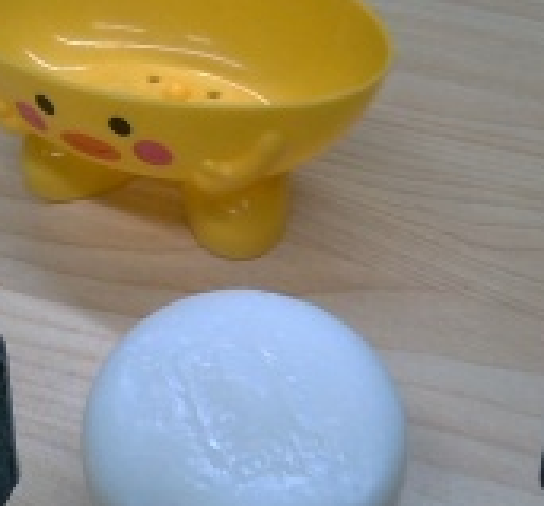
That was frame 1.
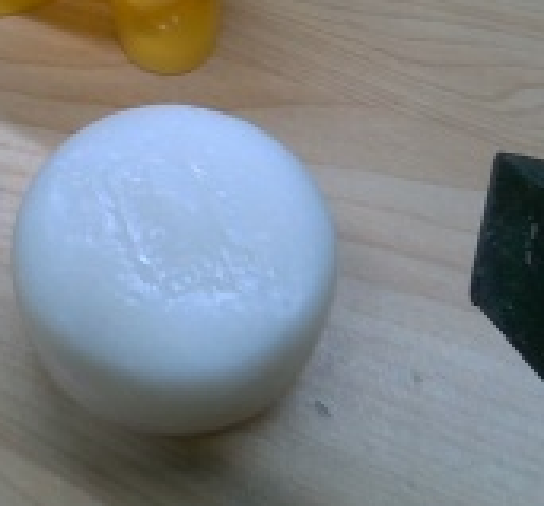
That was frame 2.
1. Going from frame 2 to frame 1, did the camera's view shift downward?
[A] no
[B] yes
[A] no
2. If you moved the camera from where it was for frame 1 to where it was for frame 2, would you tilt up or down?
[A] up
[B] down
[B] down
